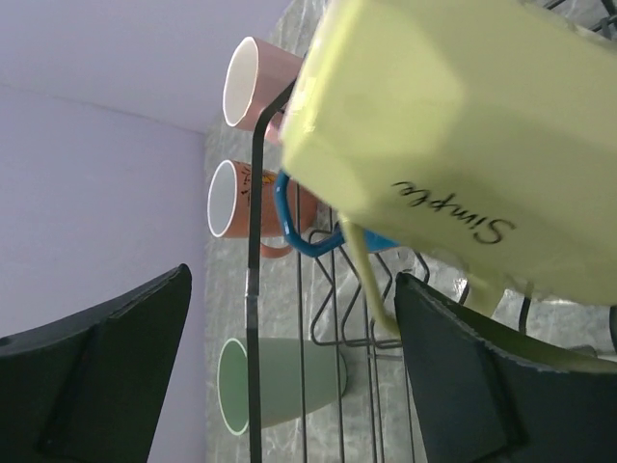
gripper advance to level with the blue mug at <315, 250>: 0.037 metres
